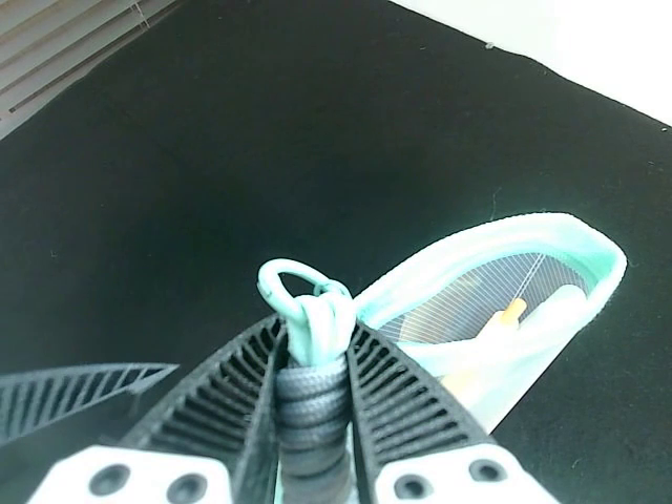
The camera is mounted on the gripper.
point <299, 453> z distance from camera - 10.7 cm.
